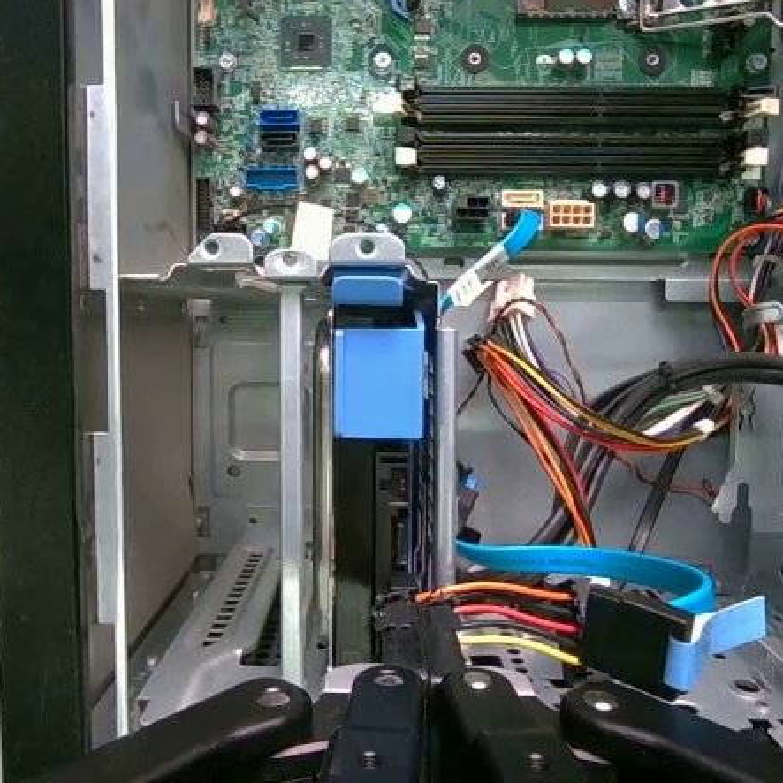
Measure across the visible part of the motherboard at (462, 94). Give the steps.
Actual size ~ 24.2 cm
Opposite edges: (193, 94), (769, 94)
Apparent size = 769 - 193 = 576 px
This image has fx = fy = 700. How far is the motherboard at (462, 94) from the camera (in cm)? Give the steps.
Distance from the camera = focal length * actual size / apparent size = 700 * 24.2 / 576 = 29.4 cm
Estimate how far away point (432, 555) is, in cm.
18.2
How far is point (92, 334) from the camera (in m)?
0.159
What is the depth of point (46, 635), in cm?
15.6
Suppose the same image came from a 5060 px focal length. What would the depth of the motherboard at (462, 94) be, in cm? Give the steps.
Distance from the camera = focal length * actual size / apparent size = 5060 * 24.2 / 576 = 212.6 cm
